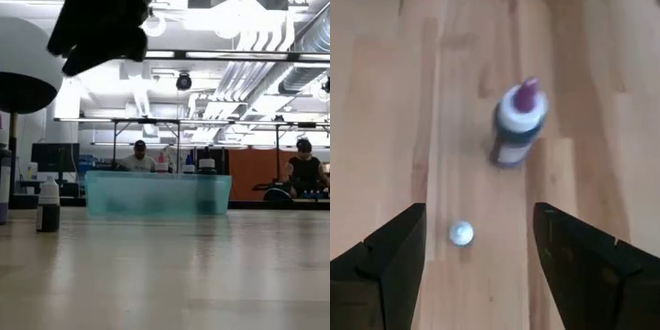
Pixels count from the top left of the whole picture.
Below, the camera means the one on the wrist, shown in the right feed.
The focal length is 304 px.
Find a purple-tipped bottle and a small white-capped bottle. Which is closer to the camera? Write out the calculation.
Purple-tipped bottle: at (516, 123), depth ≈ 19.0 cm
Small white-capped bottle: at (461, 234), depth ≈ 22.6 cm
Comparison: 19.0 < 22.6
Closer: purple-tipped bottle
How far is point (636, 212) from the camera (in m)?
0.260
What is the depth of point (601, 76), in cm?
29.6
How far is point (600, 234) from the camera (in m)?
0.078
